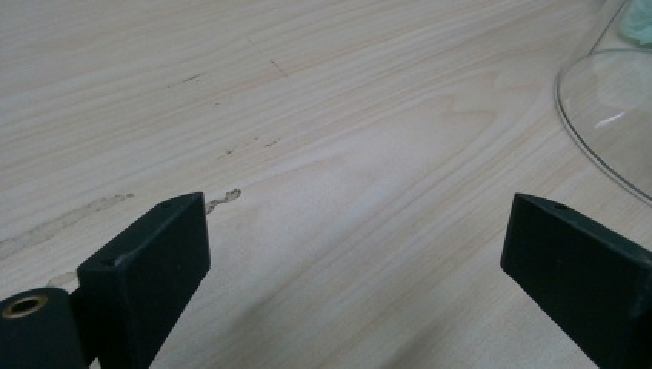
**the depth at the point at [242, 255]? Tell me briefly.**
The camera is 12.8 centimetres from the point at [242, 255].

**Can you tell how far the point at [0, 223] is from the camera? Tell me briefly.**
The depth is 13.3 centimetres.

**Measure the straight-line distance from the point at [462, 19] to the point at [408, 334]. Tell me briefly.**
That's roughly 21.5 centimetres.

